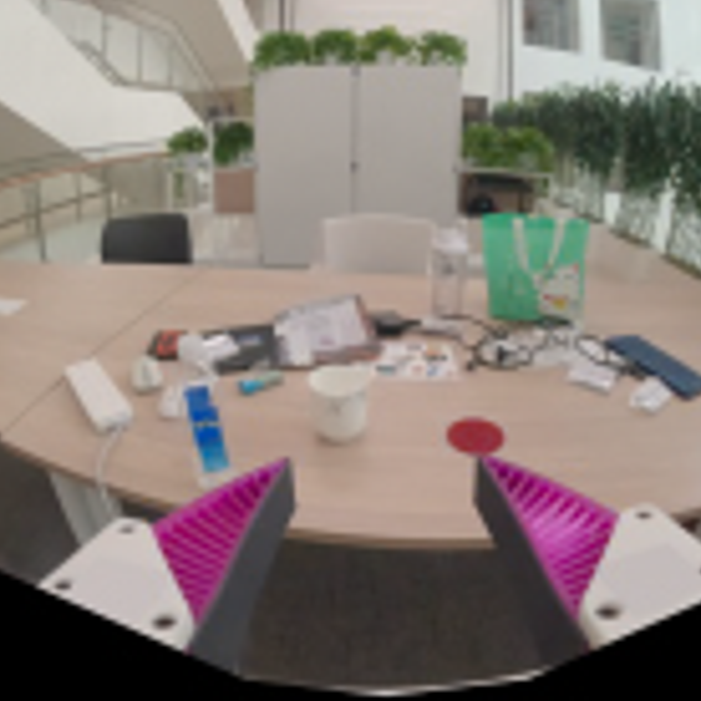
What's the camera's distance to the white cap at (210, 474)?
Options: 1077 millimeters | 282 millimeters | 551 millimeters | 2104 millimeters
551 millimeters

Which is the far one, the spot at pixel (378, 109) or the long oval wooden table at (581, 464)?
Options: the spot at pixel (378, 109) | the long oval wooden table at (581, 464)
the spot at pixel (378, 109)

Determine the additional camera distance of the dark book at (327, 337) over the white box at (99, 393).
Options: 239 millimeters | 119 millimeters
239 millimeters

Taking depth into account, what's the distance between the spot at pixel (378, 109) and the white cap at (210, 474)?
Options: 5259 millimeters | 3047 millimeters
3047 millimeters

Tell me the distance between the camera and the spot at pixel (190, 312).
Options: 2176 millimeters | 548 millimeters | 1092 millimeters
1092 millimeters

Camera-to-spot at pixel (292, 73) range?
Options: 2811 millimeters | 1769 millimeters
2811 millimeters

The spot at pixel (104, 292) closer than 2000 millimeters to the lens?
Options: No | Yes
Yes

Distance from the dark book at (327, 337) to the white box at (99, 393)?
Options: 467 millimeters | 215 millimeters | 1015 millimeters
467 millimeters

